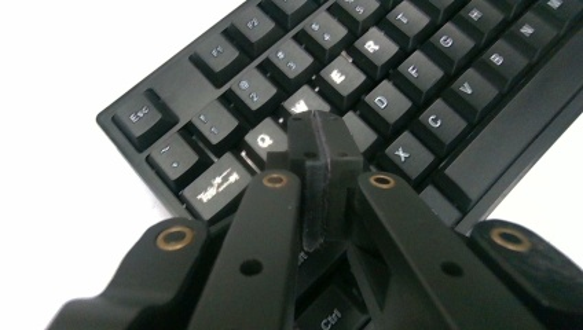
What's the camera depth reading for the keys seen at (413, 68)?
approximately 11.4cm
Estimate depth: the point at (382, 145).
approximately 11.0cm
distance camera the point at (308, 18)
approximately 12.2cm
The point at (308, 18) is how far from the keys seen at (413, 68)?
approximately 4.6cm
